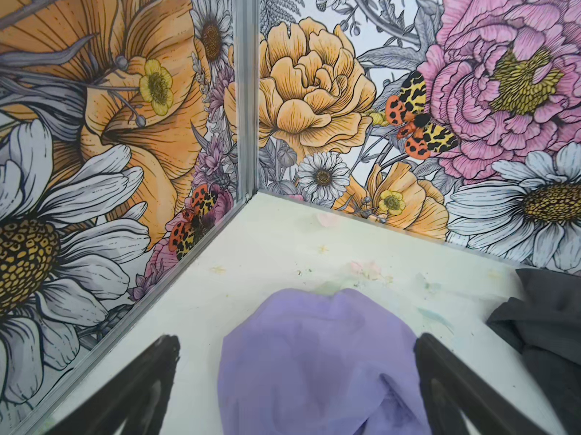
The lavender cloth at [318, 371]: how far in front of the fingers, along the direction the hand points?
Approximately 3.1 in
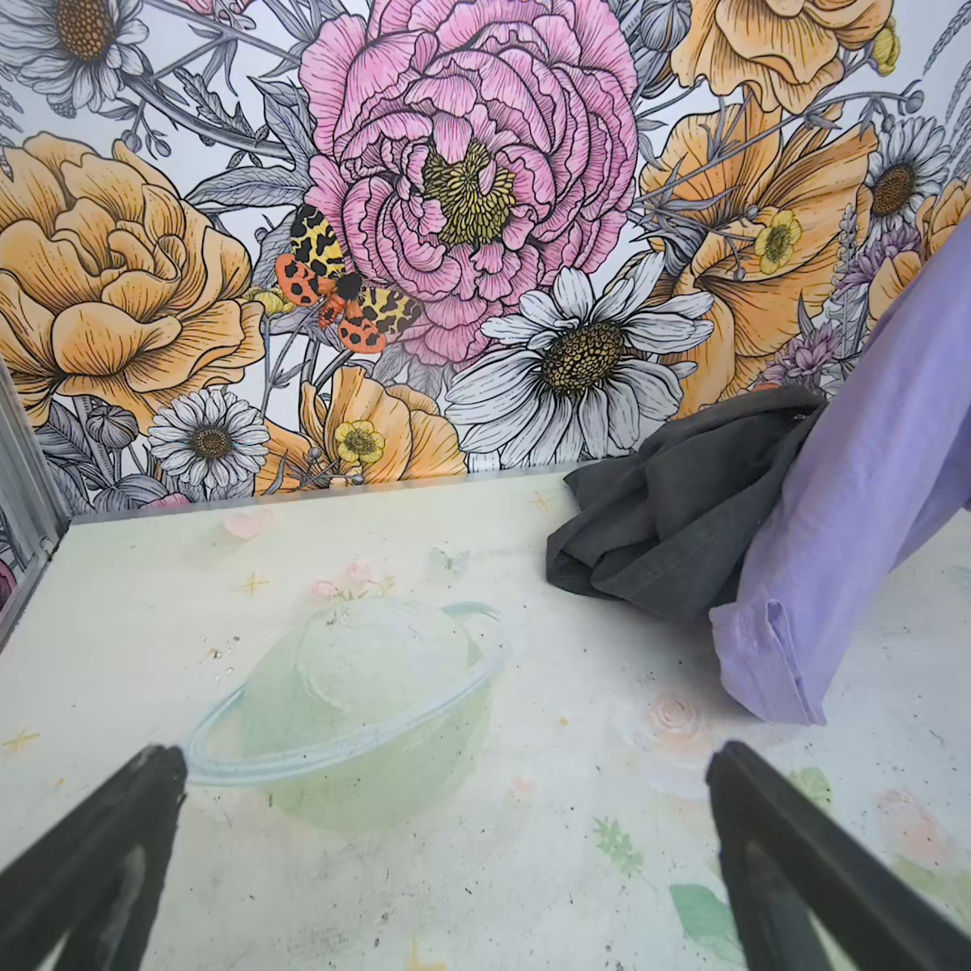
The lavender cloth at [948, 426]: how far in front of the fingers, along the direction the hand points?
Approximately 8.9 in
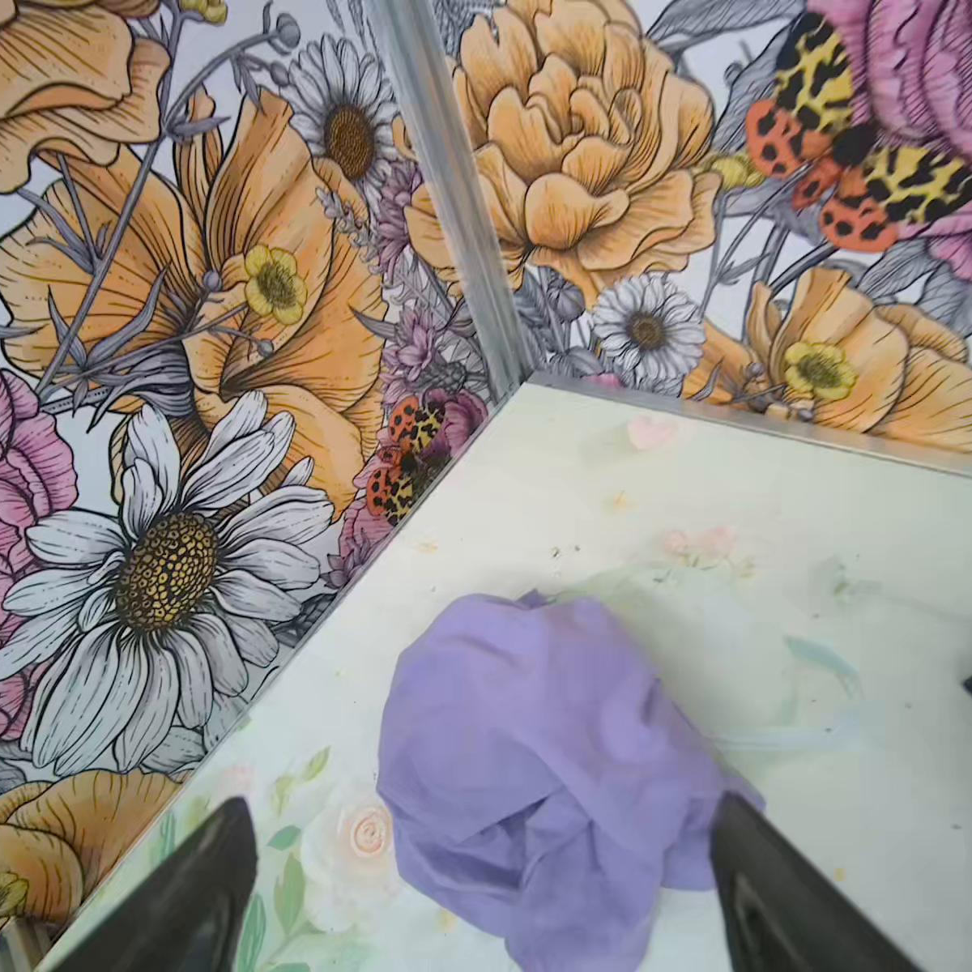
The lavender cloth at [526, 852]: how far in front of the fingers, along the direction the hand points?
Approximately 6.0 in
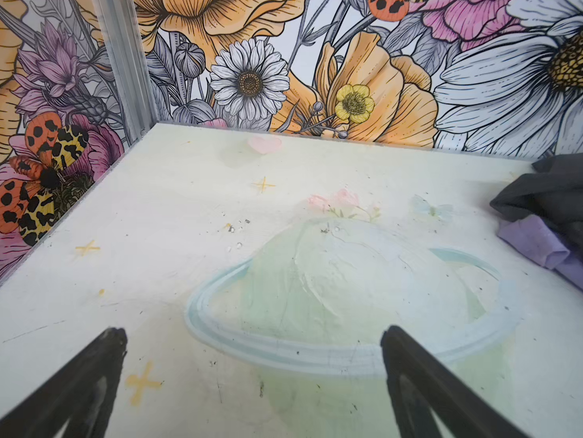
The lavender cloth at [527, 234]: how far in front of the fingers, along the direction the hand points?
Approximately 5.5 in
